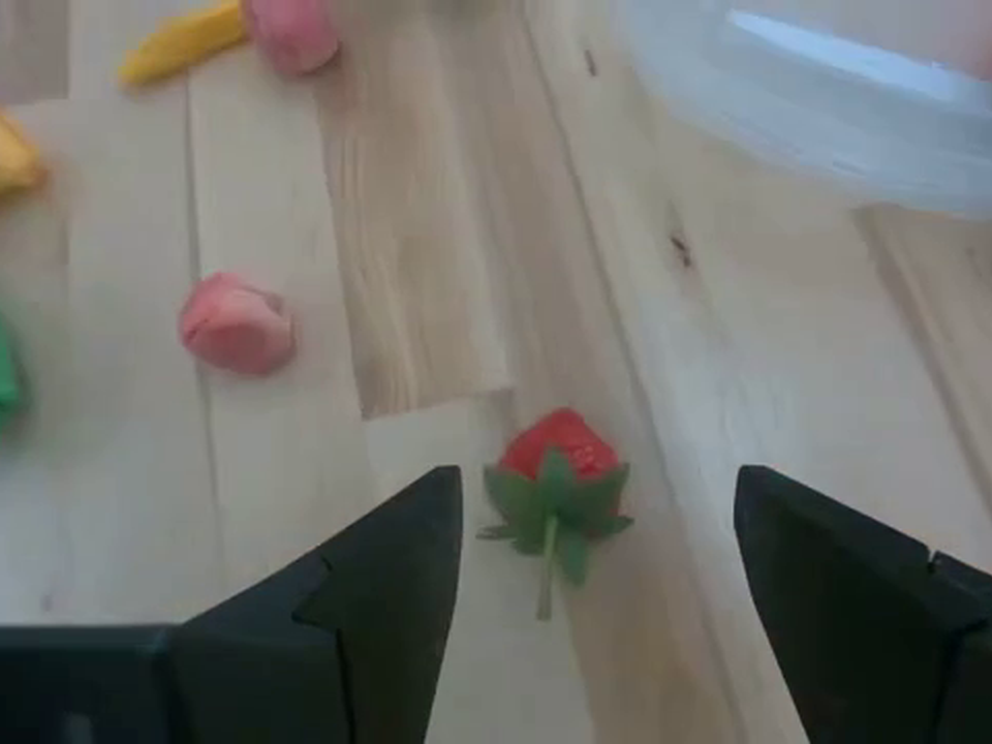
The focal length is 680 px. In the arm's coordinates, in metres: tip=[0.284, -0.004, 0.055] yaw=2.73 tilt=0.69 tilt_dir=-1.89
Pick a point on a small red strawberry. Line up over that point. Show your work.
Small red strawberry: at (556, 482)
Spot straight below the gripper: (600, 527)
Gap right in the image ≈ -0.010 m
Gap up in the image ≈ 0.010 m
Image right, in the arm's axes = (cos(yaw), sin(yaw)) = (cos(2.73), sin(2.73)) = (-0.916, 0.400)
Image up, in the arm's axes = (-sin(yaw), cos(yaw)) = (-0.400, -0.916)
Move = gap right × image right + gap up × image up = -0.010 × (-0.916, 0.400) + 0.010 × (-0.400, -0.916) = (0.005, -0.013) m
New position = tip + move = (0.284, -0.004) + (0.005, -0.013) = (0.289, -0.017) m
Length of the move = √(0.005² + (-0.013)²) = 0.014 m
Lined up before the move (within 0.02 m)? 0.014 < 0.02, so yes
